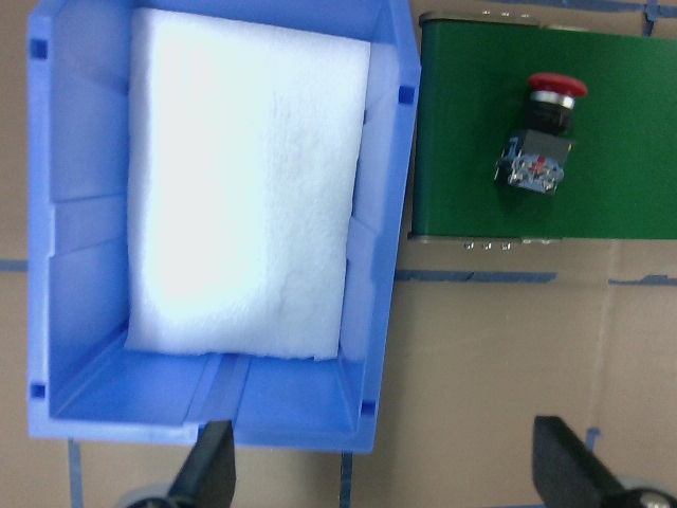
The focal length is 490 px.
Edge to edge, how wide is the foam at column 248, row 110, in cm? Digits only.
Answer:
16.2
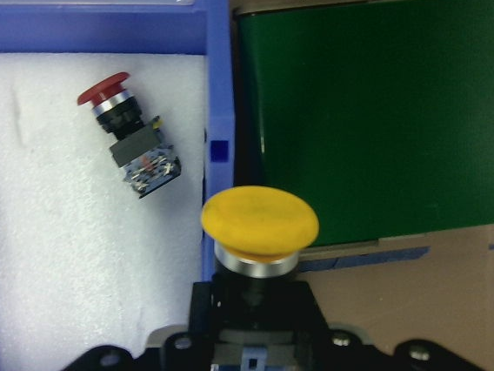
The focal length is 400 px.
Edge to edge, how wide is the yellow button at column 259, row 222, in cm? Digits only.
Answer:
3.7
